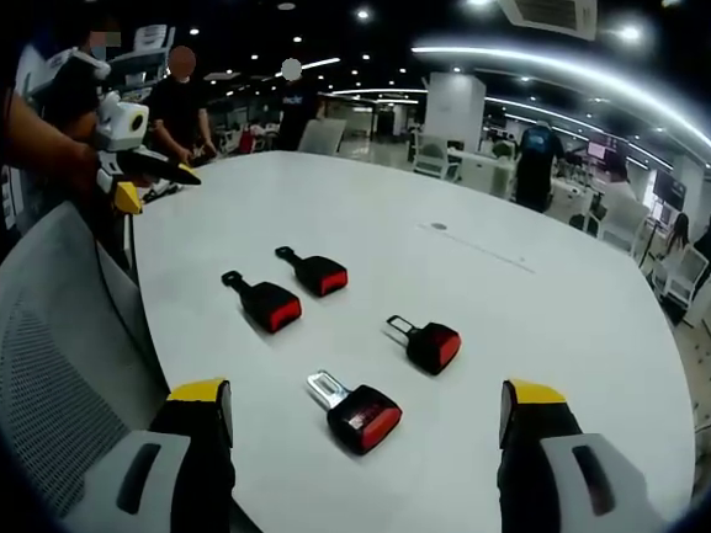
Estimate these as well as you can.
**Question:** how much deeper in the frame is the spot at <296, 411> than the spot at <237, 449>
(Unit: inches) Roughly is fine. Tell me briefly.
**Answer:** Something like 2 in.

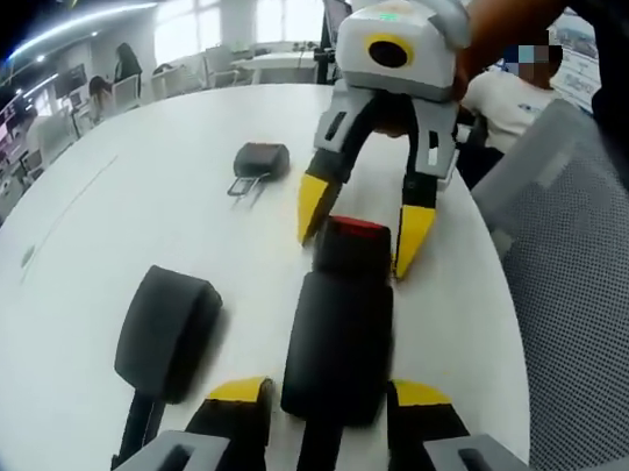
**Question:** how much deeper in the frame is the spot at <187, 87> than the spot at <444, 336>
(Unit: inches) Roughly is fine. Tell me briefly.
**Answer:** Something like 111 in.

